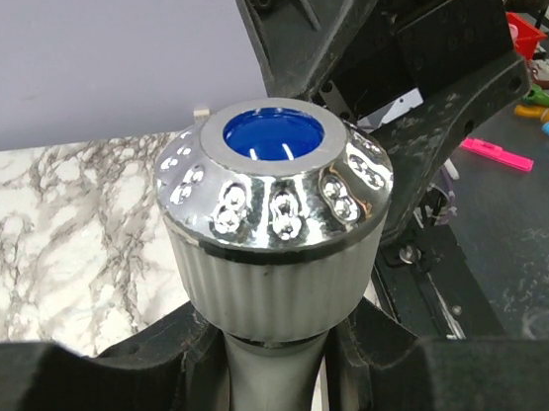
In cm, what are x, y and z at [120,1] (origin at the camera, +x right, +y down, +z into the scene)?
(-23.2, -30.9, 67.0)

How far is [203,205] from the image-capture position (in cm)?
5.8

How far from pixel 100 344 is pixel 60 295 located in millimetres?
96

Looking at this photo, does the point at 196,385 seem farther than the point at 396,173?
No

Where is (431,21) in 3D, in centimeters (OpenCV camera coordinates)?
(7.3, -8.5, 19.4)

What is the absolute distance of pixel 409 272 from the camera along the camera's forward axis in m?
0.573

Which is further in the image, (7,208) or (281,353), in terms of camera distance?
(7,208)

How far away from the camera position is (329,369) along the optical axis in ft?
0.298

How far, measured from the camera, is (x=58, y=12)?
0.666 meters

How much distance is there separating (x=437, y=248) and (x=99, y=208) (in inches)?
20.05

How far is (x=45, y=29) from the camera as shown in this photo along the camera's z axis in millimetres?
681

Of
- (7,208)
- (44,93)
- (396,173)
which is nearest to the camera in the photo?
(396,173)

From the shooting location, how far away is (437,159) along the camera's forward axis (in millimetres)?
188

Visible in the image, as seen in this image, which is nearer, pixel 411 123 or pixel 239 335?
pixel 239 335

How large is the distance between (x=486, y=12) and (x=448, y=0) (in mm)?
20

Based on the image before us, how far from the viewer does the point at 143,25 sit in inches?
27.51

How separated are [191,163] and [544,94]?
884mm

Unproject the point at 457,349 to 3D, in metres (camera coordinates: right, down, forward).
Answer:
(0.015, 0.012, 0.034)

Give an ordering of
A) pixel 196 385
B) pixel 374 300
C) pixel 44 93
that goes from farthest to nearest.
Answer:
pixel 44 93 → pixel 374 300 → pixel 196 385

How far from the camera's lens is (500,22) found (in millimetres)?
195

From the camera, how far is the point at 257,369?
8.7 centimetres

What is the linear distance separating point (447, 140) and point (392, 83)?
1.87 inches

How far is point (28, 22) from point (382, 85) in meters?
0.651
